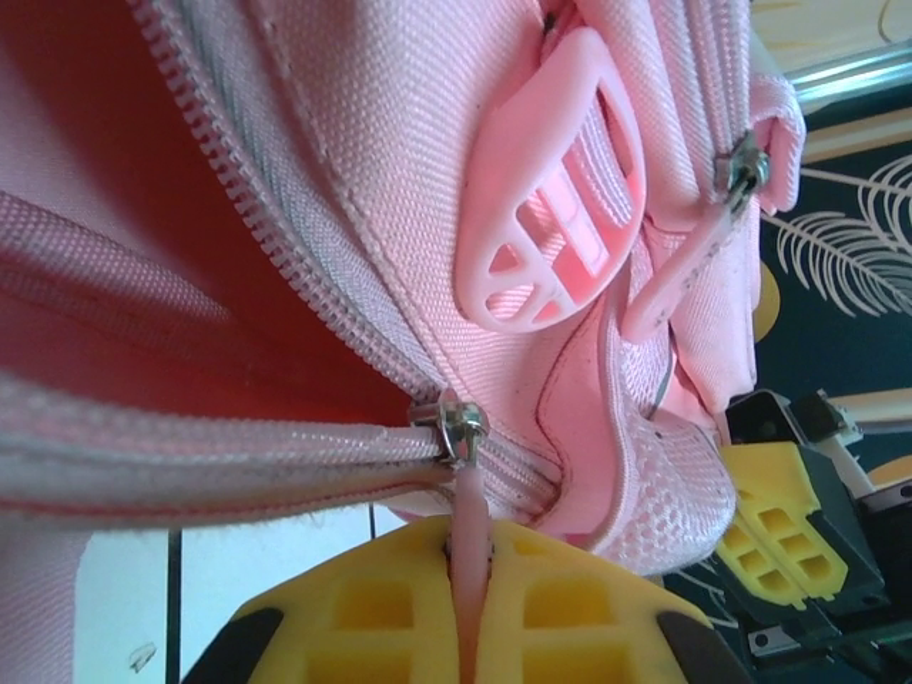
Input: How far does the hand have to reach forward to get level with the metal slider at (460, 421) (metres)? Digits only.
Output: 0.006
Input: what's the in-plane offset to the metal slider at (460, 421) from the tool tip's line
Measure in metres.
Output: 0.000 to the left, 0.022 up
